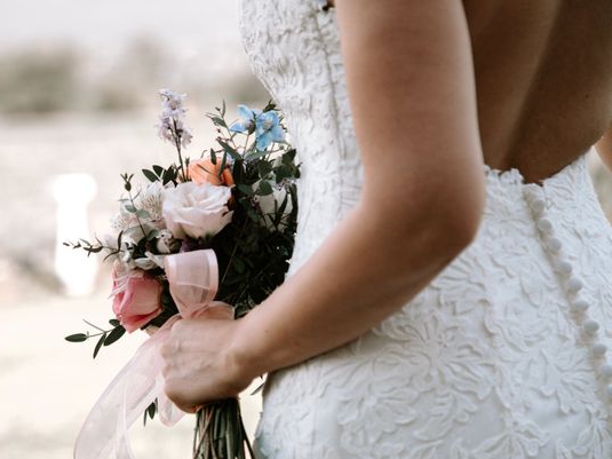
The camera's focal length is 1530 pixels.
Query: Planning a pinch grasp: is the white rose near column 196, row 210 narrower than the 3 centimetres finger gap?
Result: No
